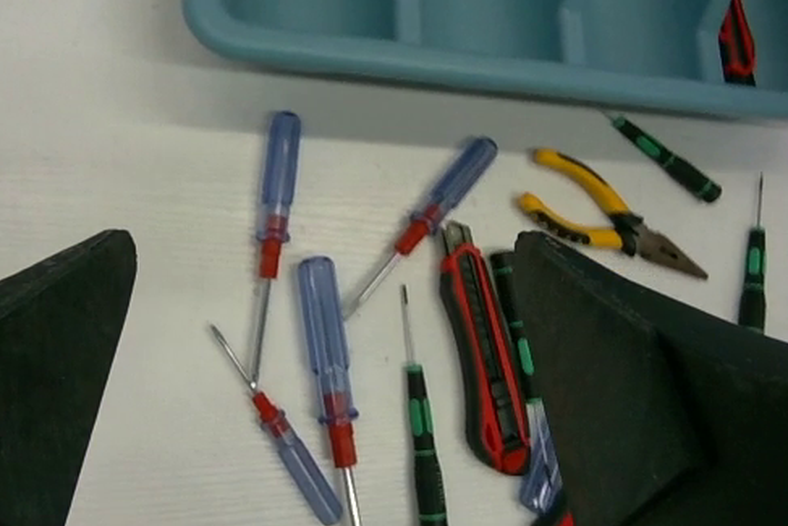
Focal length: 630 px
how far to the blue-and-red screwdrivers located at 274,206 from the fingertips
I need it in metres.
0.230
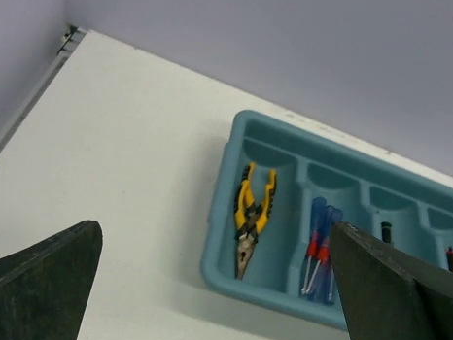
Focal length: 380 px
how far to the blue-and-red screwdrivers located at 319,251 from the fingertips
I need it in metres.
0.449
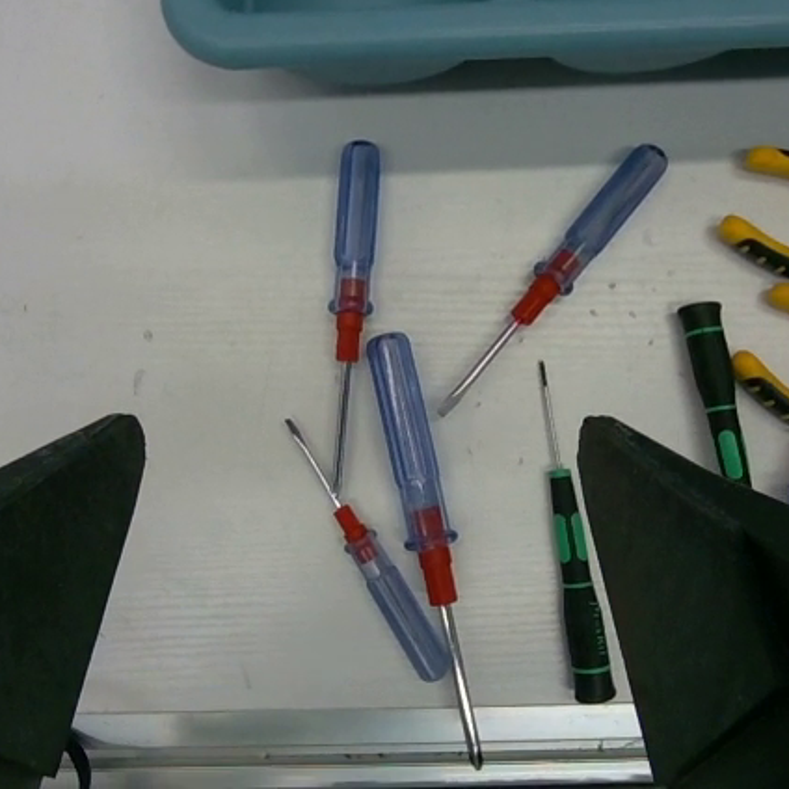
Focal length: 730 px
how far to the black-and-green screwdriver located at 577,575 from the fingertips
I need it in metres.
0.200
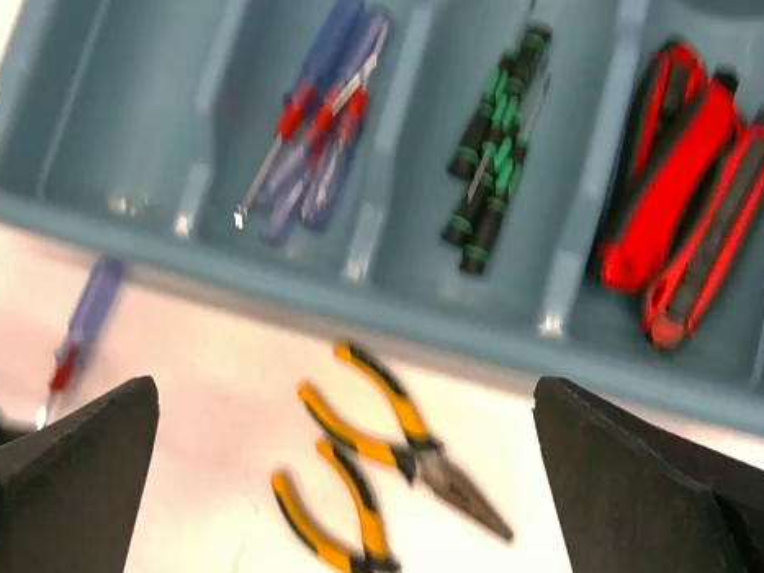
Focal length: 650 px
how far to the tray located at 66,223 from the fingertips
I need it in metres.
0.302
